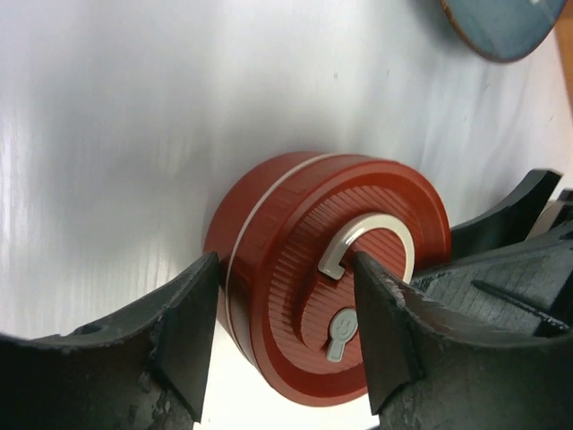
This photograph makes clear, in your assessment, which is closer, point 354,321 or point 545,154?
point 354,321

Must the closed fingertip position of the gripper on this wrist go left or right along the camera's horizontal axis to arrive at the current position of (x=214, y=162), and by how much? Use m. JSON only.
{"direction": "left", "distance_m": 0.035}

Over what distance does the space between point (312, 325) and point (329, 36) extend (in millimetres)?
152

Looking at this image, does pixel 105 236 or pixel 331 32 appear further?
pixel 331 32

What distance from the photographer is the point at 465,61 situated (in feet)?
0.867

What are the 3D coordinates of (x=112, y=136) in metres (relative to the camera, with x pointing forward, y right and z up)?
(0.143, -0.074, 0.032)

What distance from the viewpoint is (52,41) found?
0.126 m

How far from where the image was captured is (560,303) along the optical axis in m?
0.164

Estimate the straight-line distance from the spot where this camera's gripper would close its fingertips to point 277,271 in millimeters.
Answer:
19

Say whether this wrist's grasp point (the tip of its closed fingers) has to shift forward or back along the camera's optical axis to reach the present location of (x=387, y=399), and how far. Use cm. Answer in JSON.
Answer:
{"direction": "back", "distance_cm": 5.5}

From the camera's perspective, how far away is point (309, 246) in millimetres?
136

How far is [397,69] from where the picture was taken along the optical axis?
0.739ft

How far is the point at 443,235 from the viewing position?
176 mm

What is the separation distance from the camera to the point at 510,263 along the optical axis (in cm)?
16.4

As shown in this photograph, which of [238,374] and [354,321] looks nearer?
[354,321]

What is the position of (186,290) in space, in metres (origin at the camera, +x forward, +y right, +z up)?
(0.100, -0.030, -0.022)

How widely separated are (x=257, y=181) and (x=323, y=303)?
0.205 feet

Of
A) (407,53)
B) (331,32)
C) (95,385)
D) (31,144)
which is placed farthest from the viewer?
(407,53)

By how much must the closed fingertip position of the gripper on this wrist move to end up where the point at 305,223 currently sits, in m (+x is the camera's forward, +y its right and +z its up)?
(-0.017, 0.008, 0.016)

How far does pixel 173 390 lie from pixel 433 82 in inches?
9.87

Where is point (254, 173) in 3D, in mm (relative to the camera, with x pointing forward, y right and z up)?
(174, -18, 20)

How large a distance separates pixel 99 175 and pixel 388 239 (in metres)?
0.125

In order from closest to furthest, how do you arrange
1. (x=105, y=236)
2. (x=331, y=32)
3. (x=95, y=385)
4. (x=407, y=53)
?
(x=95, y=385) → (x=105, y=236) → (x=331, y=32) → (x=407, y=53)

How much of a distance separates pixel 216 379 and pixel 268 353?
0.084 m

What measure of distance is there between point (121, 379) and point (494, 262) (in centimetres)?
16.5

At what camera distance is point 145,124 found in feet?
0.489

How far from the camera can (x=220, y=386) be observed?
20.1 centimetres
